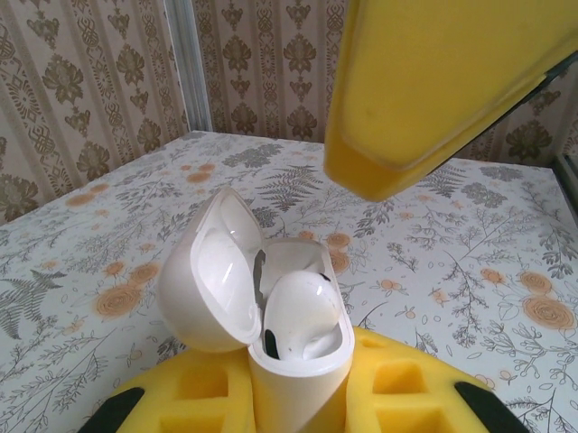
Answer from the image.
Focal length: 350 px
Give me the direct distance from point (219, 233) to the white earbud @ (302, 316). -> Roughly 3 centimetres in a straight line.
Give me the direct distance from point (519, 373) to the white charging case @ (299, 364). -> Roughly 28 centimetres in a straight line.
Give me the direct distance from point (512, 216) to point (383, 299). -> Roughly 24 centimetres in a straight line.
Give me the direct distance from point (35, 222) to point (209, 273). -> Roughly 54 centimetres in a straight line.
